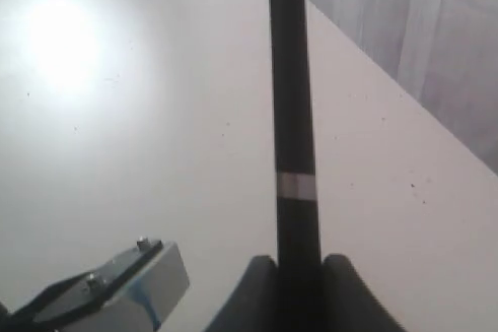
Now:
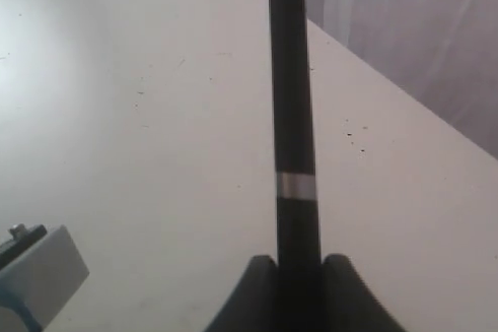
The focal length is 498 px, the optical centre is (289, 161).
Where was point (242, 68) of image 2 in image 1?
[321, 112]
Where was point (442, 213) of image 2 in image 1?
[497, 275]
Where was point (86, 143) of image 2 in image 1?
[178, 165]
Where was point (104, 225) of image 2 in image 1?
[188, 241]
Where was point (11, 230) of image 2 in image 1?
[138, 242]
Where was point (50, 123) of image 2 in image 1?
[149, 143]
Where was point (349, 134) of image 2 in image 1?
[412, 185]
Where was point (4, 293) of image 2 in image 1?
[139, 293]
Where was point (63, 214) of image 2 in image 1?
[154, 226]
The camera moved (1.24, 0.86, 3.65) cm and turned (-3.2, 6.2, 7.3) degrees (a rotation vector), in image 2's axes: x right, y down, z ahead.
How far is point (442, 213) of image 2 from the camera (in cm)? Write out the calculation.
Same point in image 1: (497, 275)
Lens distortion: small
With the camera's turn undone = (497, 275) rotated by (3.2, -6.2, -7.3) degrees = (445, 220)
Disparity in y = 220 - 213 = 7 px, too small to triangulate
Depth by eye ≈ 34.0 cm
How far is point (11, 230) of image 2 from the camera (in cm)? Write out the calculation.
Same point in image 1: (138, 242)
Lens distortion: small
With the camera's turn undone = (138, 242) rotated by (3.2, -6.2, -7.3) degrees = (89, 239)
Disparity in x = 89 - 11 = 78 px
Pixels from centre = 89 - 289 = -200 px
Depth = (focal length × move right - pixels from centre × move ahead) / disparity = (498 × 1.24 - (-200) × 3.65) / 78 = (617.52 - (-730)) / 78 = 1347.52 / 78 = 17.3 cm
